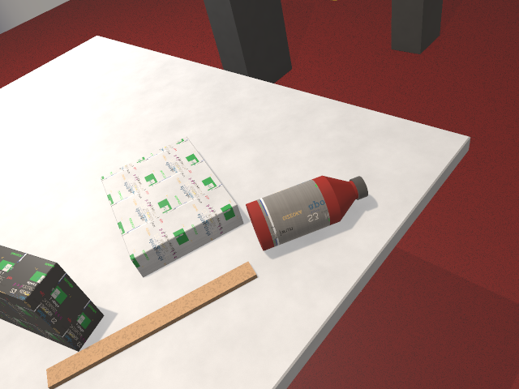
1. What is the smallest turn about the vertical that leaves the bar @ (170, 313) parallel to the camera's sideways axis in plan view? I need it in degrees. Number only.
27
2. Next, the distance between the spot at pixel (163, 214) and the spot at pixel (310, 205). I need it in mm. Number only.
213
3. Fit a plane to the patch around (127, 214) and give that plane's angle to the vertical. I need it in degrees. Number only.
90
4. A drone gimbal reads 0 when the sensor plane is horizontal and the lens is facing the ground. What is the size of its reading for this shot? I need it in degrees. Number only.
47
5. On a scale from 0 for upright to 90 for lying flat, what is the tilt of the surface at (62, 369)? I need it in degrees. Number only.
90
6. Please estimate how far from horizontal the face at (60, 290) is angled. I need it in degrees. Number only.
90
